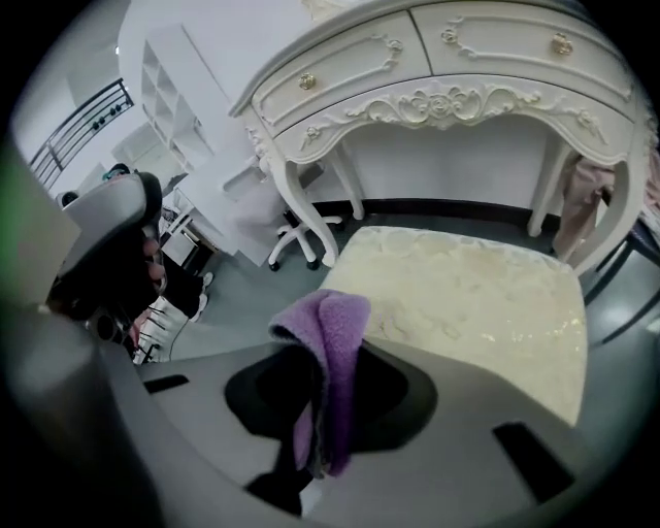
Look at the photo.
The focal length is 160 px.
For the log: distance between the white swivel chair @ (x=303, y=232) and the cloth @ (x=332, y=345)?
90.4 centimeters
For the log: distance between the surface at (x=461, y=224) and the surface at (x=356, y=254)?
76.7 centimeters
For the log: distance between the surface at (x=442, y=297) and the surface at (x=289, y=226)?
101.2 centimeters
